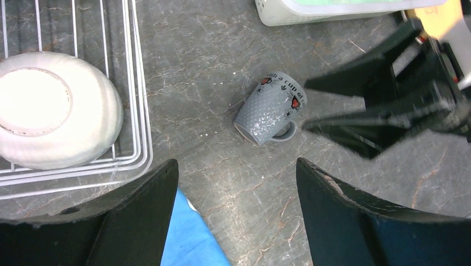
What lateral correction lines the TCP up with the grey printed mug near (275, 102)?
Answer:
For the grey printed mug near (275, 102): 0.048 meters right.
What lateral correction lines the TCP up with the white bowl near (61, 106)?
Answer:
For the white bowl near (61, 106): 0.142 meters left.
Does the TCP fall short of the white bowl near (61, 106) after 0.05 meters along its heading?
Answer:
yep
How far away from the viewer does the grey printed mug near (275, 102) sit?
Answer:
0.300 meters, roughly.
